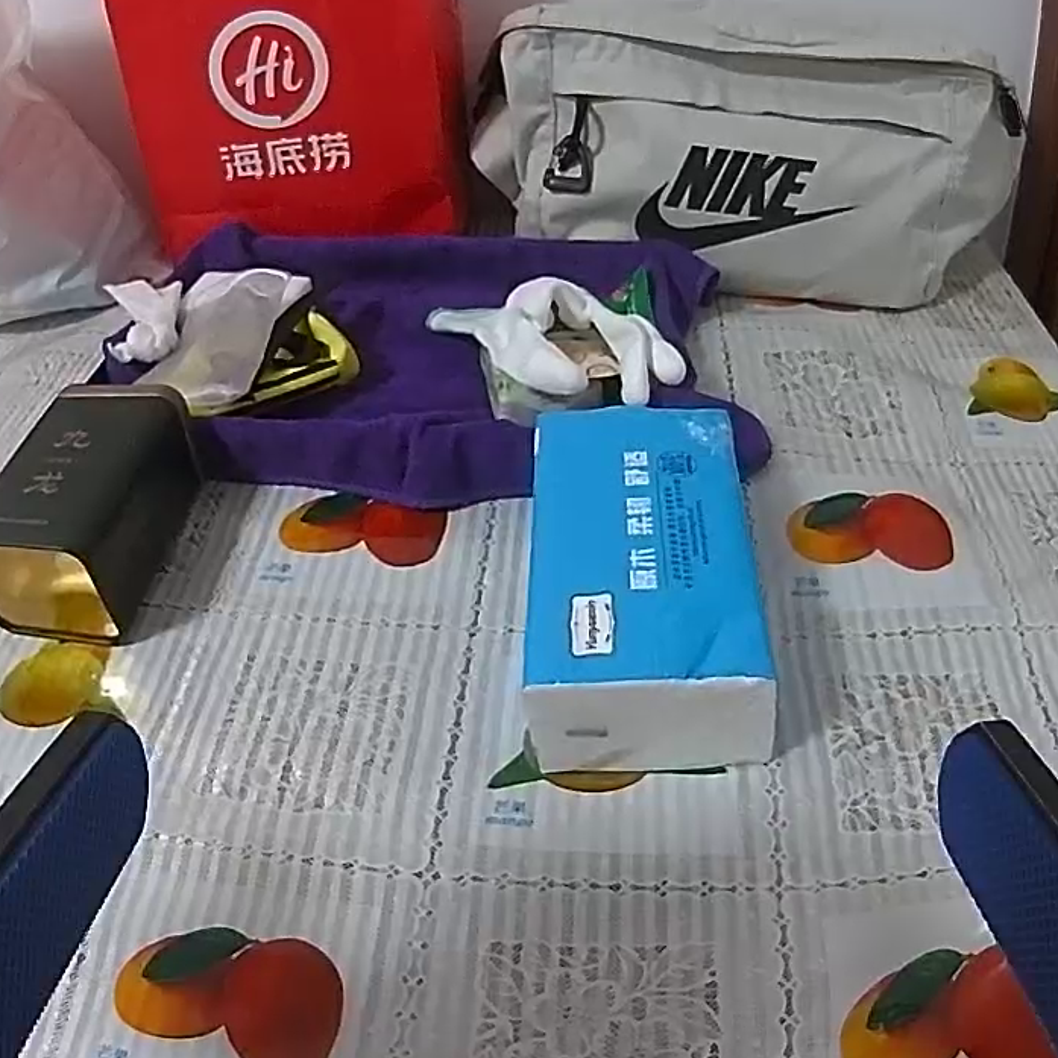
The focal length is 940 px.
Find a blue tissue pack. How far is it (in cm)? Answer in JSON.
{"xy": [647, 638], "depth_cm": 31.8}
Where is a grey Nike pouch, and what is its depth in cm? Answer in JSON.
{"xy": [815, 158], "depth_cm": 55.6}
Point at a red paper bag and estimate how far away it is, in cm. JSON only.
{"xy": [284, 34], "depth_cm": 55.8}
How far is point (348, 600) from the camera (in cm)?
41.7
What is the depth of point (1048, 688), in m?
0.352
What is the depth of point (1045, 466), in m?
0.464
